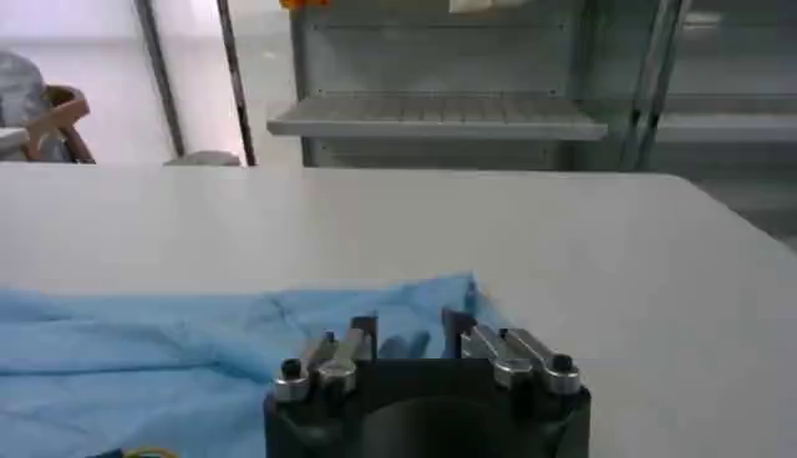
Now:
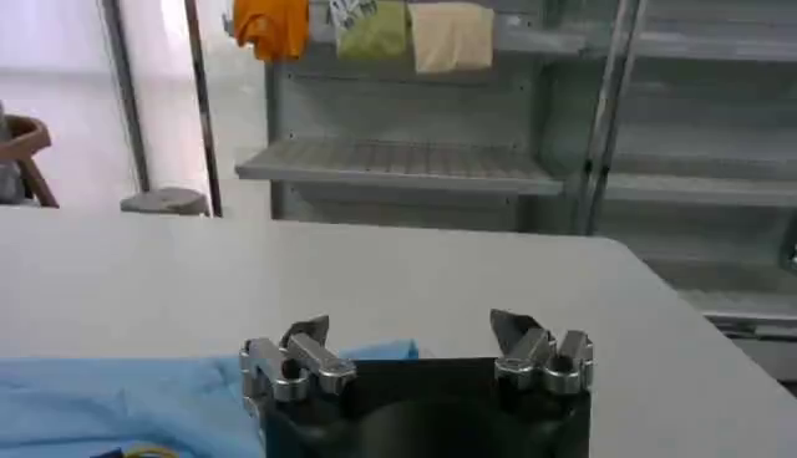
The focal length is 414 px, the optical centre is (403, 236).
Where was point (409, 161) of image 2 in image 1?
[442, 110]
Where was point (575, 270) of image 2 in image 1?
[633, 206]
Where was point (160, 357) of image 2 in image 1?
[213, 293]
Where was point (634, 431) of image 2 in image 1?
[713, 359]
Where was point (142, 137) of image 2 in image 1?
[174, 100]
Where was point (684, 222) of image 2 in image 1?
[739, 166]
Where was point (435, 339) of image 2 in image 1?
[489, 273]
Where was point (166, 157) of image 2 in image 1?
[198, 119]
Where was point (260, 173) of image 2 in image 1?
[292, 127]
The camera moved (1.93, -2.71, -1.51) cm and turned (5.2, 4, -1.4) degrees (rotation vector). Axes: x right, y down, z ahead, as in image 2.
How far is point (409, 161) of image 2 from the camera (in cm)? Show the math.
In image 1: (442, 110)
Lens distortion: small
Without the rotation = (442, 110) rotated by (-5.2, -4, 1.4) degrees = (415, 151)
Shift in y = 151 - 161 = -10 px
Pixels from centre = 151 - 236 = -85 px
Depth = (focal length * move down - pixels from centre * move ahead) / shift = (414 * (-2.71) - (-85) * (-1.51)) / (-10) = (-1121.94 - 128.35) / (-10) = -1250.29 / (-10) = 125.0 cm
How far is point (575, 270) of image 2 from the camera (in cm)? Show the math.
In image 1: (633, 206)
Lens distortion: small
Without the rotation = (633, 206) rotated by (-5.2, -4, 1.4) degrees = (596, 249)
Shift in x = 596 - 575 = 21 px
Pixels from centre = 596 - 403 = 193 px
Depth = (focal length * move right - pixels from centre * move ahead) / shift = (414 * 1.93 - 193 * (-1.51)) / 21 = (799.02 - (-291.43)) / 21 = 1090.45 / 21 = 51.9 cm
